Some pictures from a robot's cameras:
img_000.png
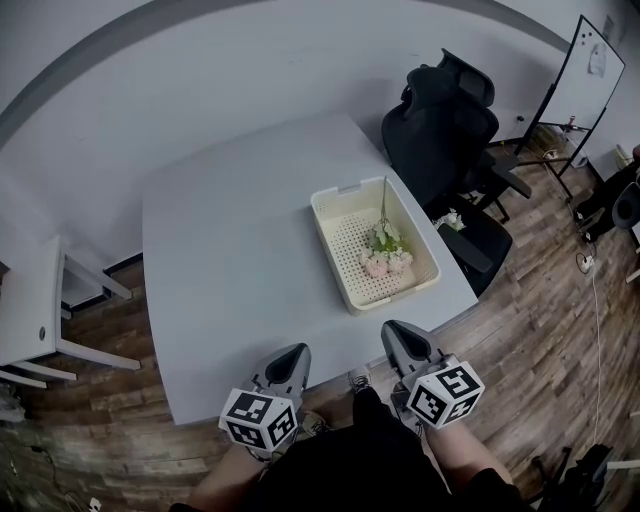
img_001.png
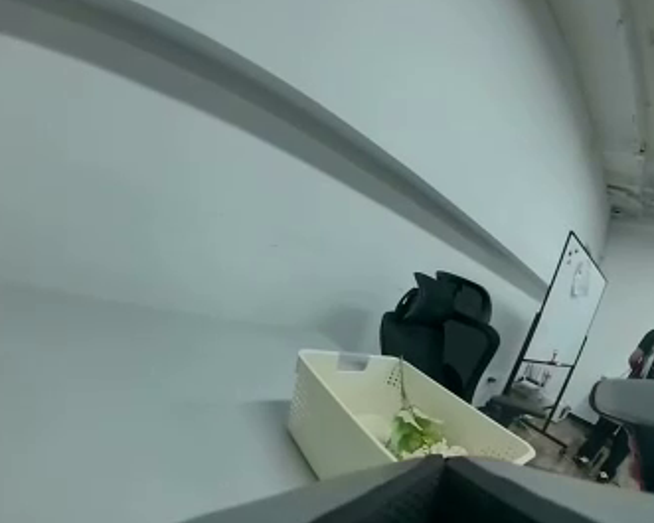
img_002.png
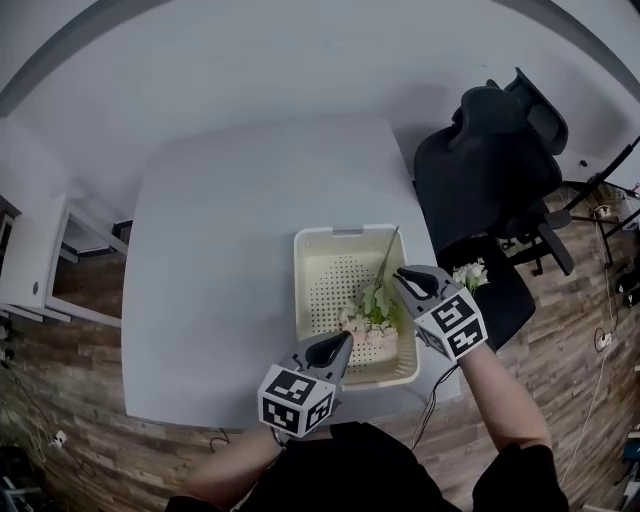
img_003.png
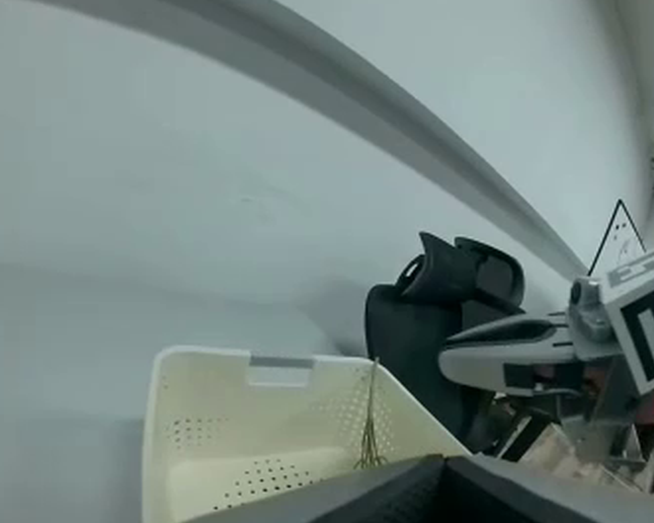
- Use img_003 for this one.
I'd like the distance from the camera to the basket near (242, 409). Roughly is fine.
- 0.3 m.
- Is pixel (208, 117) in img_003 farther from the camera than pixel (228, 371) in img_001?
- Yep.
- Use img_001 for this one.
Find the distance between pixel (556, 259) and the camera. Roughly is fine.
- 2.2 m.
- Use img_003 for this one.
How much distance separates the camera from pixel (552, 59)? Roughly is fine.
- 1.1 m.
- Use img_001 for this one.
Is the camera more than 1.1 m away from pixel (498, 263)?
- Yep.
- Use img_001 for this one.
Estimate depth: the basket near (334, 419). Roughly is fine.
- 0.4 m.
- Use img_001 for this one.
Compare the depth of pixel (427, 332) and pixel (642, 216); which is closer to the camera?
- Pixel (427, 332).
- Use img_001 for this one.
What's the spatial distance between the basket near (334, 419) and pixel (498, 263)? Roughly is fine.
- 1.9 m.
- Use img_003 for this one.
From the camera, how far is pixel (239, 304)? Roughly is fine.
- 0.9 m.
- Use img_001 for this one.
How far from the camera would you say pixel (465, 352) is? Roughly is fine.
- 1.1 m.
